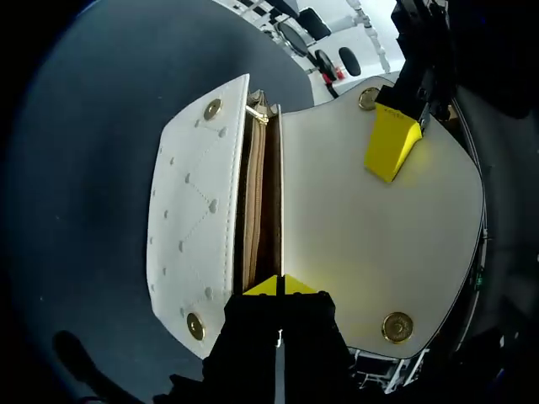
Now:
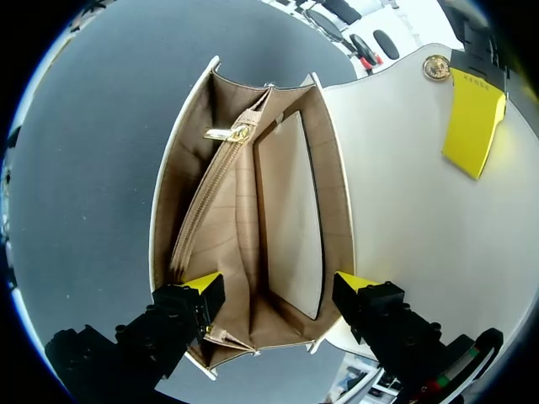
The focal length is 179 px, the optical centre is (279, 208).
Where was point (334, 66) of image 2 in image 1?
[291, 82]
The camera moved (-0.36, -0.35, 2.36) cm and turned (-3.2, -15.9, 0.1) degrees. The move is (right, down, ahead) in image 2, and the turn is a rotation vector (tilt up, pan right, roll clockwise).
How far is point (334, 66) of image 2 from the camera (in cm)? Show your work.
In image 1: (291, 82)
Lens distortion: too large to triangulate
Depth by eye: about 32.8 cm
